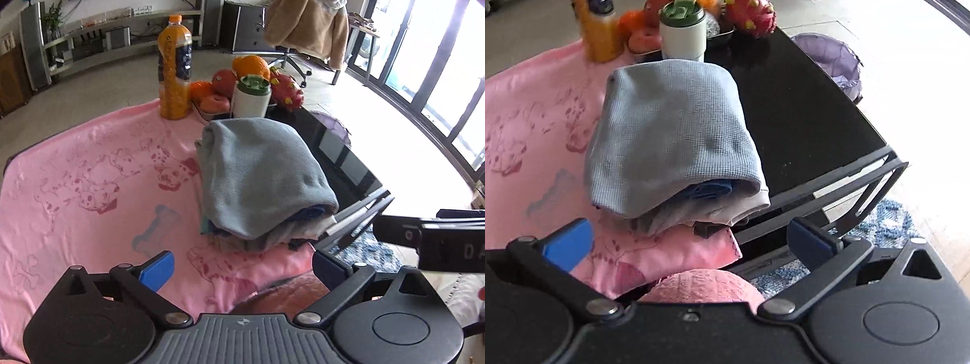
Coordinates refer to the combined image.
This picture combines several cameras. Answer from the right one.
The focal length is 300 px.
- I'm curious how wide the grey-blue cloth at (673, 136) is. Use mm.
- roughly 203 millimeters
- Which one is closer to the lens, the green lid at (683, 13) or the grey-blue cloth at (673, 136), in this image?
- the grey-blue cloth
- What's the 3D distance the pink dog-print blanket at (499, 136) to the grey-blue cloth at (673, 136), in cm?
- roughly 42 centimeters
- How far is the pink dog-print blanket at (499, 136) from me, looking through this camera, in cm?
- roughly 53 centimeters
